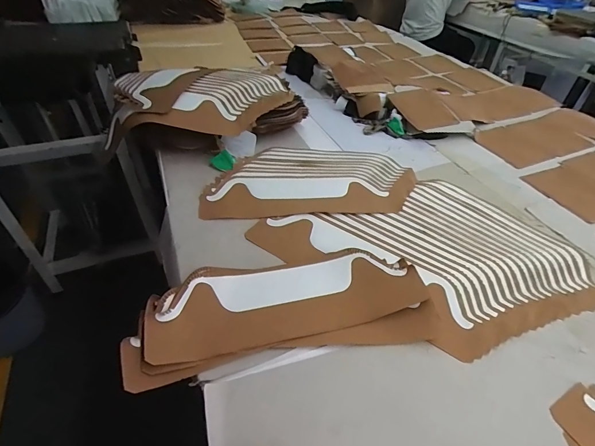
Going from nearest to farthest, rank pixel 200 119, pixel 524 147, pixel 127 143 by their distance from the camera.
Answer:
pixel 200 119
pixel 524 147
pixel 127 143

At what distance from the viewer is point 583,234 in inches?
26.38

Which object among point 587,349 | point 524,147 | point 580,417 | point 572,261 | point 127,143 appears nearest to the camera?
point 580,417

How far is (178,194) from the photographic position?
68.2 centimetres

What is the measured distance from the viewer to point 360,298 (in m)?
0.515

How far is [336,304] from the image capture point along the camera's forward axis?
51.3cm

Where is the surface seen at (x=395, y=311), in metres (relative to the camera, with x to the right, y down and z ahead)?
(0.149, 0.135, 0.506)

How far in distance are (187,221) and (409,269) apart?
0.405 metres

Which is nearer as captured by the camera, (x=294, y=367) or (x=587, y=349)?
(x=294, y=367)

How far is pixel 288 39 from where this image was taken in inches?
65.46

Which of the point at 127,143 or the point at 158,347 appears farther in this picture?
the point at 127,143

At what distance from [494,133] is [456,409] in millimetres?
837

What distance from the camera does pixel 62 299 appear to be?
4.513 feet

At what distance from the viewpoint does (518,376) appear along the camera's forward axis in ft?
1.490

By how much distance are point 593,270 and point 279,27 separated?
5.765 feet

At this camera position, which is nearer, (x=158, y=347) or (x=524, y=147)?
(x=158, y=347)

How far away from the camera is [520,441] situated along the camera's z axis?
16.01 inches

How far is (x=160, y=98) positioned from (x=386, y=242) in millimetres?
609

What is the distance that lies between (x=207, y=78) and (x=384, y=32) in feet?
4.400

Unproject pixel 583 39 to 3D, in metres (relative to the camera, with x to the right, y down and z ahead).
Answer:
(1.710, -1.098, 1.987)

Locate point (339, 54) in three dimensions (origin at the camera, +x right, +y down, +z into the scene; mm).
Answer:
(151, -600, 1181)

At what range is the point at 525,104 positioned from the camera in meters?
1.145

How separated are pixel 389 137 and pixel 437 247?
1.412ft
